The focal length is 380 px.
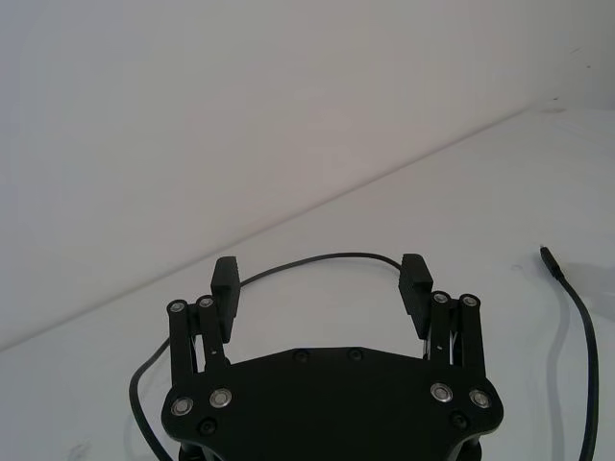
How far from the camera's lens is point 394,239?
40.9cm

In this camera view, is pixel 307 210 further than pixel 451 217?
Yes

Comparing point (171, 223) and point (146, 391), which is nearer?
point (146, 391)

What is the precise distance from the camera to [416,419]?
0.093 m

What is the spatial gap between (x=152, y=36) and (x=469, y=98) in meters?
0.494

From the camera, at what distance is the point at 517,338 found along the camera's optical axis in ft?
0.911

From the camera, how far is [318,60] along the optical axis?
0.463 metres

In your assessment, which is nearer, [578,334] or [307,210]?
[578,334]

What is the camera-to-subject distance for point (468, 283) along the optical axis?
33.4 centimetres

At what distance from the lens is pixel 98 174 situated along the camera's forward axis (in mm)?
381

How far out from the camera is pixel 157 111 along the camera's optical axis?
0.390 m

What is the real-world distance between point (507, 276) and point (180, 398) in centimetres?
31.9

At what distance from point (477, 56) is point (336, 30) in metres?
0.269

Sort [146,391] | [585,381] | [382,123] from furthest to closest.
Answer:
[382,123] > [146,391] > [585,381]

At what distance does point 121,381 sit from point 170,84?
0.958 ft

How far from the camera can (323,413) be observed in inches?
3.73

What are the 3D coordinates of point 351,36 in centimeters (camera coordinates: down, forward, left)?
(-24.6, 47.1, -5.6)

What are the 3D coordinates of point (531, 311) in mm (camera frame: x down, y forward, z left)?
(63, 297, -179)

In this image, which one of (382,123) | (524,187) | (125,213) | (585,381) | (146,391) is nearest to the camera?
(585,381)

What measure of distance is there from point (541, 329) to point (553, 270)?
0.249 feet

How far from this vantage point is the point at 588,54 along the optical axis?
73.6 cm

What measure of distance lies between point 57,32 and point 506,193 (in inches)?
19.70

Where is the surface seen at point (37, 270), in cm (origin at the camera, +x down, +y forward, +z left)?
(3.9, 38.1, 27.3)
